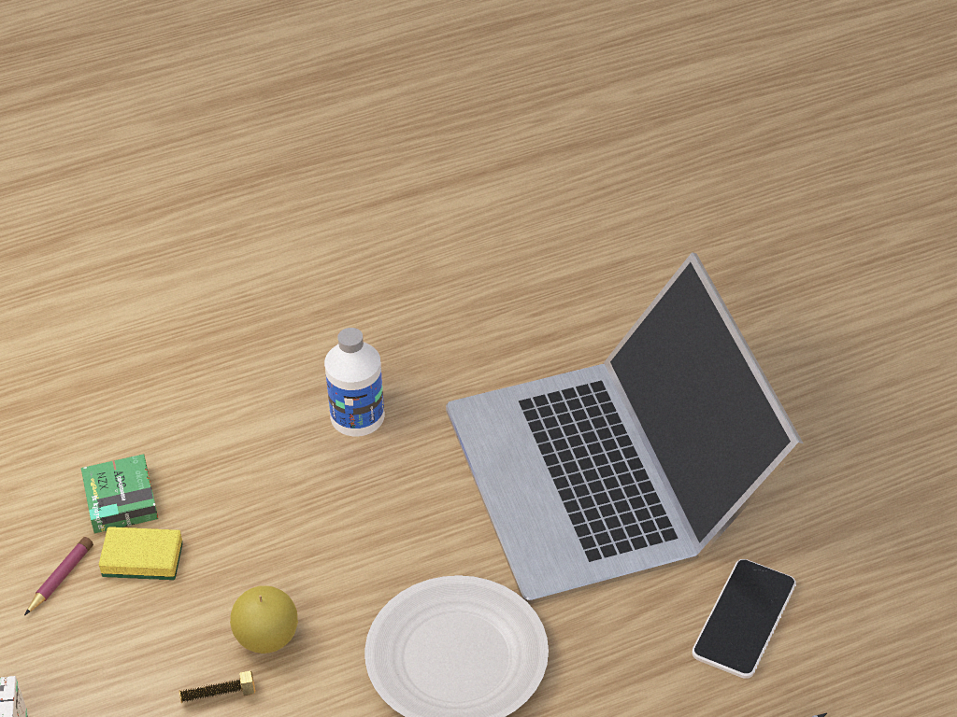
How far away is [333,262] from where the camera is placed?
2629 mm

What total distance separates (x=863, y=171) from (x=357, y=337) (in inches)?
32.70

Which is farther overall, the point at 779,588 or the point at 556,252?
the point at 556,252

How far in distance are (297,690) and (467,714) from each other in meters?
0.195

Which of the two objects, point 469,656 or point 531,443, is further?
point 531,443

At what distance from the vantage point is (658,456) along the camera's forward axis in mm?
2362

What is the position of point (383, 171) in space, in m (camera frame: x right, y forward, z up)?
(-0.134, 2.753, 0.265)

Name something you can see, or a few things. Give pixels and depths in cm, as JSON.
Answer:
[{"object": "plate", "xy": [456, 649], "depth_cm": 219.9}, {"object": "phone", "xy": [744, 618], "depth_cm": 221.6}]

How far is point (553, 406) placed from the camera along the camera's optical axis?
7.977ft

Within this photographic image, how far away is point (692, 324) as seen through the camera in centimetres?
235.7

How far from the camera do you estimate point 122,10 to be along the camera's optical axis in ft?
9.883

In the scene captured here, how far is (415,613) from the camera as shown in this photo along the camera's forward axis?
222.6 centimetres

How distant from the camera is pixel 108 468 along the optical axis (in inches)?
92.68

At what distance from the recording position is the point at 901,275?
8.520 ft

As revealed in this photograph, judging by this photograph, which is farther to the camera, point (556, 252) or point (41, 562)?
point (556, 252)

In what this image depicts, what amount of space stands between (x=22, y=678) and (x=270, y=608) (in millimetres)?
293

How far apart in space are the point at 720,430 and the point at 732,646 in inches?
10.09

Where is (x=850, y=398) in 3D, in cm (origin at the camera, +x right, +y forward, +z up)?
(46.9, 245.1, -5.0)
